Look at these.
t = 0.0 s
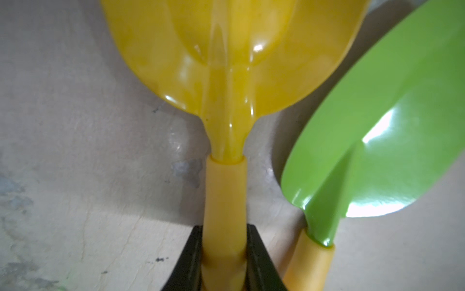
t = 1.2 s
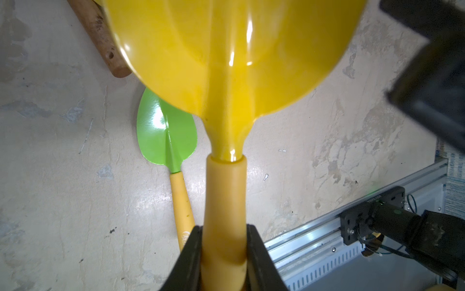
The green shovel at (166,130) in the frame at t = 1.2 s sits 7.8 in from the camera.
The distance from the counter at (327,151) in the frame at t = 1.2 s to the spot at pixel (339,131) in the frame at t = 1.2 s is 1.7 in.
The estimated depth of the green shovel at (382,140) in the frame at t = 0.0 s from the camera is 2.9 in.
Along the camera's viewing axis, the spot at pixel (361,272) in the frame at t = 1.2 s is 15.1 in out.
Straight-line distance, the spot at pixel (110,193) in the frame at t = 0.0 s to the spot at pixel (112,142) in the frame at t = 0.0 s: 1.1 in.
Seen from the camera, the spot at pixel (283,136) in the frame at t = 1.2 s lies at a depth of 10.5 in.
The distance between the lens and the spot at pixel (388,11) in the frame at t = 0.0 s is 2.3 in.
